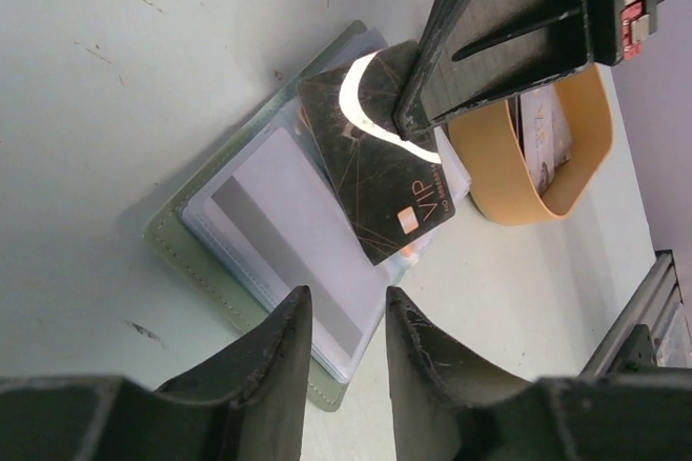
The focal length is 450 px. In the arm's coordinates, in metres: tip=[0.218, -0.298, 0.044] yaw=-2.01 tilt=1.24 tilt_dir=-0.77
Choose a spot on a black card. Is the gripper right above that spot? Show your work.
Black card: pixel (385, 168)
Where the gripper would land: (279, 305)
Offset right in the picture: about 0.038 m
Offset up in the picture: about 0.060 m
Picture right, in the arm's axes = (cos(yaw), sin(yaw)) = (cos(-2.01), sin(-2.01)) = (-0.425, -0.905)
Picture up, in the arm's axes = (-sin(yaw), cos(yaw)) = (0.905, -0.425)
Move = offset right * picture right + offset up * picture up = 0.038 * (-0.425, -0.905) + 0.060 * (0.905, -0.425) = (0.038, -0.060) m
Goal = tip + move = (0.218, -0.298) + (0.038, -0.060) = (0.256, -0.358) m
Length of the move = sqrt(0.038^2 + (-0.060)^2) = 0.071 m
Lined up (within 0.02 m)? 0.071 >= 0.02, so no
